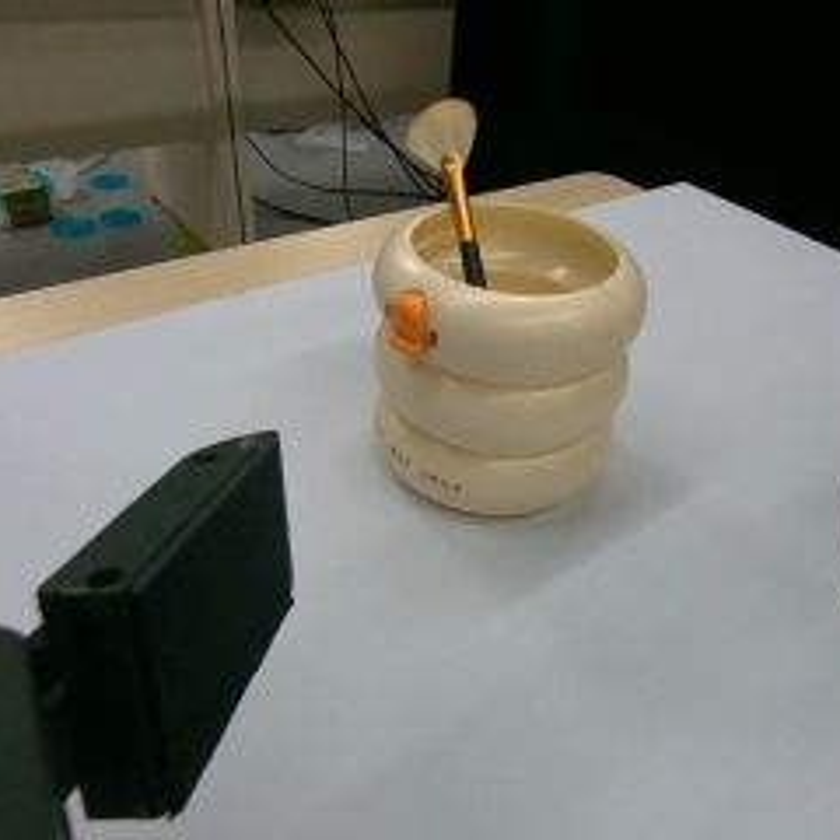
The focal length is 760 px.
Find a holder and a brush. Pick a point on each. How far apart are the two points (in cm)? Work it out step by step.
Holder: pixel (509, 358), depth ~ 25.5 cm
Brush: pixel (453, 173), depth ~ 28.8 cm
Offset in the image plane ~ 7.6 cm
Depth offset = 28.8 - 25.5 = 3.3 cm
Total distance = sqrt(offset in the image plane**2 + depth offset**2) = sqrt(7.6**2 + 3.3**2) = 8.3 cm
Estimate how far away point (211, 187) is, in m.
1.740
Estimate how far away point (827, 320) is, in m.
0.476
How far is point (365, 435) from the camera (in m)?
0.338
